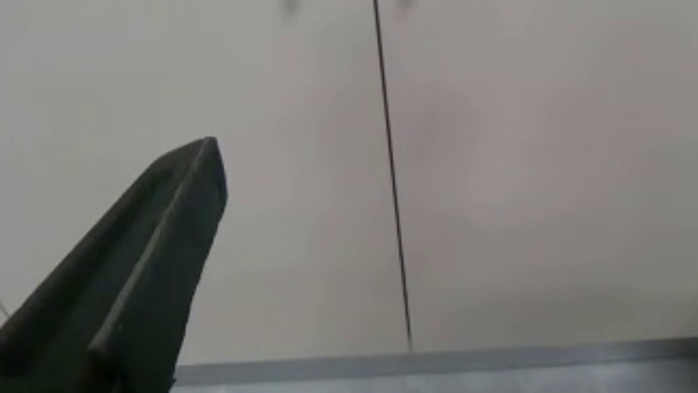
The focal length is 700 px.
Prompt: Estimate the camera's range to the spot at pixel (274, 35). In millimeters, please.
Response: About 479 millimeters from the camera.

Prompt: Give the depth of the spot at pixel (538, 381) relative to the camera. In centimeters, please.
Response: That's 79.4 centimeters.

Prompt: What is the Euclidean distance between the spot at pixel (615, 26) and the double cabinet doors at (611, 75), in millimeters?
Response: Approximately 40 millimeters.

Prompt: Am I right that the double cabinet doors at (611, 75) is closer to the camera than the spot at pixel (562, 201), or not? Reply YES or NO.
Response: YES

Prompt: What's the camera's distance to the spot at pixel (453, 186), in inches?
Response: It's 22.2 inches away.

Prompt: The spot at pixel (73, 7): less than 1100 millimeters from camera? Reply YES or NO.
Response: YES

